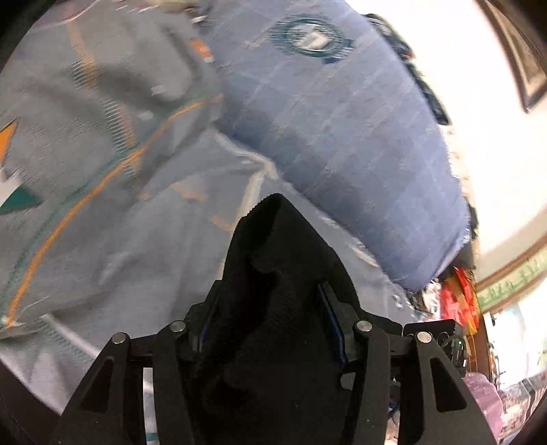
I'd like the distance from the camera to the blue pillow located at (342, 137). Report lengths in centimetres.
The camera is 42.3 cm from the blue pillow located at (342, 137).
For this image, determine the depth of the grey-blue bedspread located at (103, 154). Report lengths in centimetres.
12.6 cm or so.
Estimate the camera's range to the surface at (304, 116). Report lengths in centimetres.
It's about 39.3 cm away.
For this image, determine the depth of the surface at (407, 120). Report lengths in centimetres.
That's 40.5 cm.
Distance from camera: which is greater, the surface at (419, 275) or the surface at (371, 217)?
That's the surface at (419, 275).
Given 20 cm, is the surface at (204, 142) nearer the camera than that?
No.
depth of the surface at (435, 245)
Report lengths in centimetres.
I'd estimate 65.6 cm.
